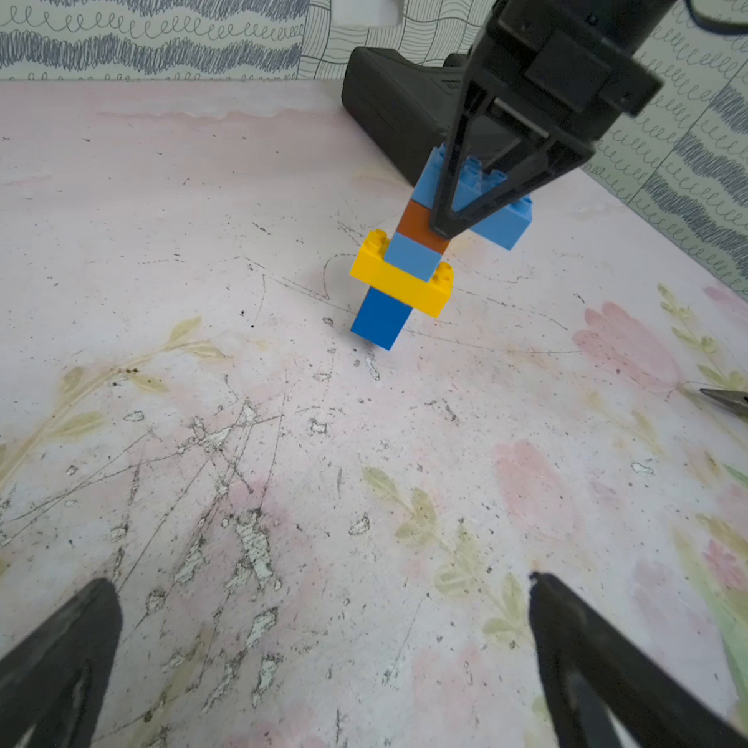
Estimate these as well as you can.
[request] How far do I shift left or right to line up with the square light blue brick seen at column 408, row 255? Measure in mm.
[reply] 52 mm right
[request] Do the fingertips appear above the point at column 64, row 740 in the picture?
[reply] yes
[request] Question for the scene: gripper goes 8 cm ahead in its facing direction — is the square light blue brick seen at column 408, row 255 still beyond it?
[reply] yes
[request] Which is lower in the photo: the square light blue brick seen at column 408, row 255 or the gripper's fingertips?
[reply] the gripper's fingertips
